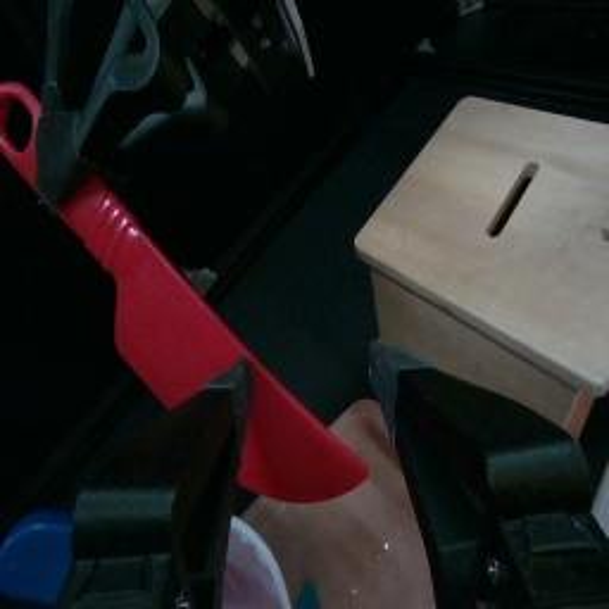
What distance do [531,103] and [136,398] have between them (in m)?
0.528

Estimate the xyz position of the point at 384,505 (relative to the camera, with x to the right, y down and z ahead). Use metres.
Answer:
(0.057, 0.108, 0.269)

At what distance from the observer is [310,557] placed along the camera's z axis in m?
0.266

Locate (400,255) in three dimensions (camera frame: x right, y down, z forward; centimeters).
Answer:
(6.2, -2.5, 24.1)

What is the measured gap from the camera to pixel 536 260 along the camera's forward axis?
0.211 m

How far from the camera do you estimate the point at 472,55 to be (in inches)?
20.63

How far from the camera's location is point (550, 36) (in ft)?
1.626

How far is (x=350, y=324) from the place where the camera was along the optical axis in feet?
1.181

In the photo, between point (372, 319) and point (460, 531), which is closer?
point (460, 531)

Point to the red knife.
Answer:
(177, 310)

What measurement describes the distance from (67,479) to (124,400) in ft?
0.238

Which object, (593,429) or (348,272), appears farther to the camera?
(348,272)

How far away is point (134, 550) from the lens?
0.069m

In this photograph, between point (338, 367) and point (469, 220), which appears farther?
point (338, 367)

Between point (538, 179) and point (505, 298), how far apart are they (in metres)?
0.079

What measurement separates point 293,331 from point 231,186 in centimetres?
14.4

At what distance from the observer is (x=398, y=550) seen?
0.829 ft

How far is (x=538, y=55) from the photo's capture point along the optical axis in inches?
19.02
